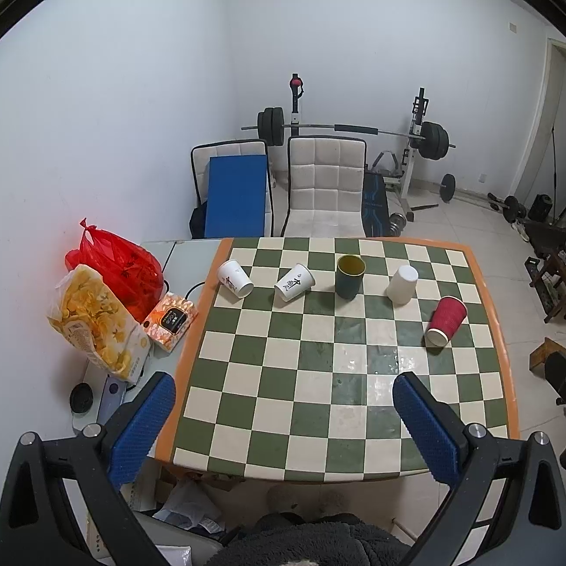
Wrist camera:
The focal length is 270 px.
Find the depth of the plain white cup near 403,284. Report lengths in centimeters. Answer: 64.8 cm
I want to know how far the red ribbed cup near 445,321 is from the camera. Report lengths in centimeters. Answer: 57.9 cm
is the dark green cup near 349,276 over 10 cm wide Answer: No
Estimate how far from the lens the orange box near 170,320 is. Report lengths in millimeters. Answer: 637 mm
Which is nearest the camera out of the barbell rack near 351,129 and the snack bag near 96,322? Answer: The snack bag
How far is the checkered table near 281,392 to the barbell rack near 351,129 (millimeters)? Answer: 1989 mm
